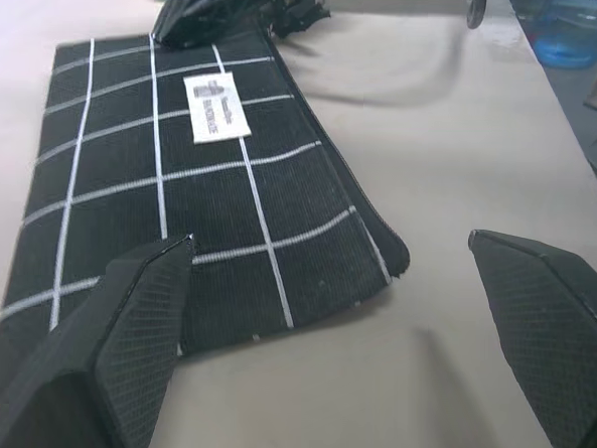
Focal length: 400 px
1. Is point (404,47) less than 20 cm from the camera? Yes or no?
no
2. Distance of point (477,85) from the lens? Tell me briefly.
The camera's distance to point (477,85) comes out to 22.1 cm.
3. Is point (189,35) nearer to the point the photo was taken from than point (502,266)? Yes or no?
no
4. What's the z-distance of point (353,330) from the camera? Tell me briefly.
In camera coordinates, point (353,330) has a depth of 12.7 cm.
5. How far back from the lens is point (311,211)? Tell me briefly.
The distance between the lens and point (311,211) is 14.2 cm.
6. Point (311,211) to point (502,266), how far? Use a full sentence.
A straight line from point (311,211) to point (502,266) would be 6.9 cm long.
7. Can you estimate how far point (477,85) is from point (353,330)? Tell me briefly.
From point (353,330) to point (477,85) it is 16.8 cm.
8. Q: distance between point (174,445) and point (404,47)? Use a full sentence.
A straight line from point (174,445) to point (404,47) would be 25.2 cm long.
